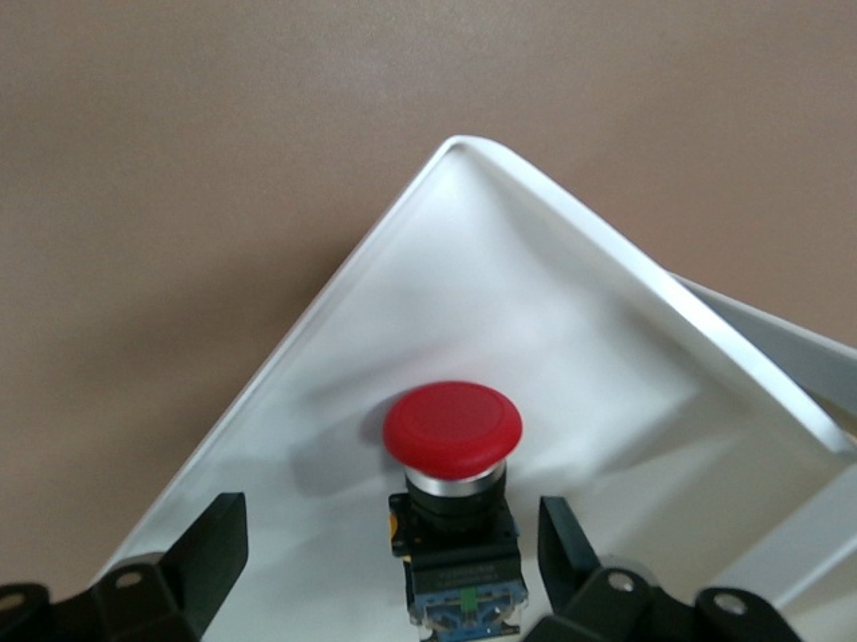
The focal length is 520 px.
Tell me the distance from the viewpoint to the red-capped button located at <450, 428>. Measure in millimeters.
The depth is 168 millimeters.
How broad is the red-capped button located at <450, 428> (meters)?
Probably around 0.045 meters.
